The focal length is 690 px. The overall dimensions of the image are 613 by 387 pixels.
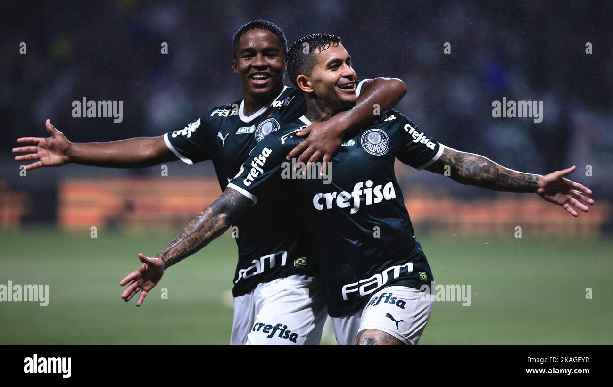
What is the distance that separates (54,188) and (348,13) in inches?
235

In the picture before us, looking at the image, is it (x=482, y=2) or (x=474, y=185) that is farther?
(x=482, y=2)

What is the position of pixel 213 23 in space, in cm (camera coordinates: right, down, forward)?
(-174, -319, 1305)

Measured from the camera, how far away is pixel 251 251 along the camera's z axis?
160 inches

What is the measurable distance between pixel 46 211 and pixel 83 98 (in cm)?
229

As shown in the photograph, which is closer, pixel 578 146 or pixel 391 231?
pixel 391 231

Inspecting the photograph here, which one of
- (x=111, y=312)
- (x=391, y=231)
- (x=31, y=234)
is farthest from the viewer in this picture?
(x=31, y=234)

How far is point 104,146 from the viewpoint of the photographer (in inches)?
178

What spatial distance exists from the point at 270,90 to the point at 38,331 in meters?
3.83

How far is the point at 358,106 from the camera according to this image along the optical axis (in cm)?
365

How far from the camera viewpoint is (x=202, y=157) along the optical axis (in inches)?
177

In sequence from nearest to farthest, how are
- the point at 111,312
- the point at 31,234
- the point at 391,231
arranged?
the point at 391,231
the point at 111,312
the point at 31,234

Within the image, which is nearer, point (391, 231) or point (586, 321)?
point (391, 231)

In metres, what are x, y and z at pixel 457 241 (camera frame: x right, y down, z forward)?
(2.50, 0.79, 11.51)

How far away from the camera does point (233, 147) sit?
4.12 metres

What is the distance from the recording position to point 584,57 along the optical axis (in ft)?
41.1

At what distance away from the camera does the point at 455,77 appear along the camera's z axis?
12.6m

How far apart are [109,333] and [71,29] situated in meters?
7.81

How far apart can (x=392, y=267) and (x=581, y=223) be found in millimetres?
8843

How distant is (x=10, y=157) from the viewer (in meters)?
12.3

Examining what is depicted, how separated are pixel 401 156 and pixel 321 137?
0.48m

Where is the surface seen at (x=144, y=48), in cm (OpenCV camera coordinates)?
(-300, -269, 1285)

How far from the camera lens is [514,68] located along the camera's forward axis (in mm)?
12414
